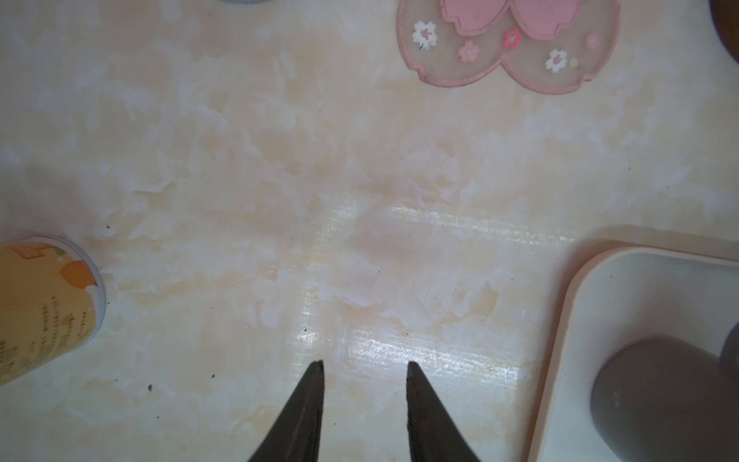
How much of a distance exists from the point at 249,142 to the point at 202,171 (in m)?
0.034

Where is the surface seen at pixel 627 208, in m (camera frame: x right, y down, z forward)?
(0.154, -0.010, 0.151)

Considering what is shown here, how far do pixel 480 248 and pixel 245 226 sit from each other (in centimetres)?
14.4

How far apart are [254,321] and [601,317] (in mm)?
214

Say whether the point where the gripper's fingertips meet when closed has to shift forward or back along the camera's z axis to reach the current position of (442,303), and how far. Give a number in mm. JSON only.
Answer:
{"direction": "forward", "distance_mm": 65}

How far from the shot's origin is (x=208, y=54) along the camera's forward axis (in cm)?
15.2

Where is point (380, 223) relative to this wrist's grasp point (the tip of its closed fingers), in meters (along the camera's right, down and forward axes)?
(0.009, -0.052, 0.062)

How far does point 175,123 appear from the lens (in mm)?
156

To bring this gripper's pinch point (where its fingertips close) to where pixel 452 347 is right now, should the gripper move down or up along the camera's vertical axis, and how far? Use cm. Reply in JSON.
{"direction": "down", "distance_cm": 2.1}

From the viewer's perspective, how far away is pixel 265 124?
15.4 centimetres

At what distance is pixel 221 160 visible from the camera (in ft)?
0.515

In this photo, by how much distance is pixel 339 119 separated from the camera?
15.2 centimetres

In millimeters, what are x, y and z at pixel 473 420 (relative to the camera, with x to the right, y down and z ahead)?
(70, 117, 167)

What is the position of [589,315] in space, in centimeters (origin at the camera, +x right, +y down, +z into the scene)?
(13.5, 5.0, 15.5)

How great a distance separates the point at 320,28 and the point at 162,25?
0.093 m

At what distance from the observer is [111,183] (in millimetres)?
160

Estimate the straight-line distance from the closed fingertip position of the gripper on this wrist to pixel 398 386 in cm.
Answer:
8.8

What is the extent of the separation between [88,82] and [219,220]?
0.109 meters

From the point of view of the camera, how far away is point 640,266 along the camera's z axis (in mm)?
152

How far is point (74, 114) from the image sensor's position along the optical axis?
157 millimetres

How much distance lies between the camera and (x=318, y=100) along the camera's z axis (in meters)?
0.152

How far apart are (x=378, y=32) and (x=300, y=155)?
0.261 feet
